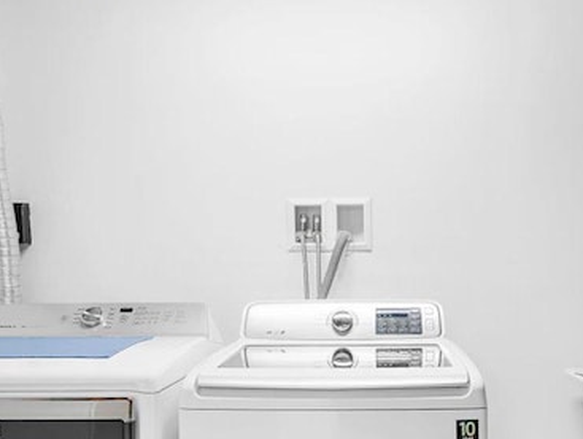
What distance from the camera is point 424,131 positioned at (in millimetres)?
2603

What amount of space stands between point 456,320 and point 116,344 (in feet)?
3.83

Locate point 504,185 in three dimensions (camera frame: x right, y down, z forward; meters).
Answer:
(0.75, -0.12, 2.56)

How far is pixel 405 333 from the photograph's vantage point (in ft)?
7.25

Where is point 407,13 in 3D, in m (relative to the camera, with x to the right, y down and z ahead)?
(0.41, -0.73, 2.63)

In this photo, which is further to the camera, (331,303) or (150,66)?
(150,66)

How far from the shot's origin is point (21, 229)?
2.71 meters

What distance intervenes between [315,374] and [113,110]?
1417 mm

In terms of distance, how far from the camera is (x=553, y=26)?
256cm

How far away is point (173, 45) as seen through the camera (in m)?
2.73

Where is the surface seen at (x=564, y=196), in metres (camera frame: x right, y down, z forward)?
(0.96, -0.08, 2.53)

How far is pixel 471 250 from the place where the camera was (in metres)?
2.56

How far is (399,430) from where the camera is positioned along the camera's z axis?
169 centimetres

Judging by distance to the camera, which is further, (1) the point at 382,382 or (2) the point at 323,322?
(2) the point at 323,322

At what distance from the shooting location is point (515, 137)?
2561 mm

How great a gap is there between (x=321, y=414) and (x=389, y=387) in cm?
17

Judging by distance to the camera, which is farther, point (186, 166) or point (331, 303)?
point (186, 166)

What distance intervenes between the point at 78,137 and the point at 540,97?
166cm

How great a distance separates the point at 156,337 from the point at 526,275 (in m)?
1.28

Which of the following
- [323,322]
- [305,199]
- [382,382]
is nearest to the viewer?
[382,382]

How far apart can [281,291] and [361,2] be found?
1068mm

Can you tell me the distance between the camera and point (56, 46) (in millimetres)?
2771

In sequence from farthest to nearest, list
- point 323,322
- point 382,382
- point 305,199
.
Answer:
point 305,199, point 323,322, point 382,382
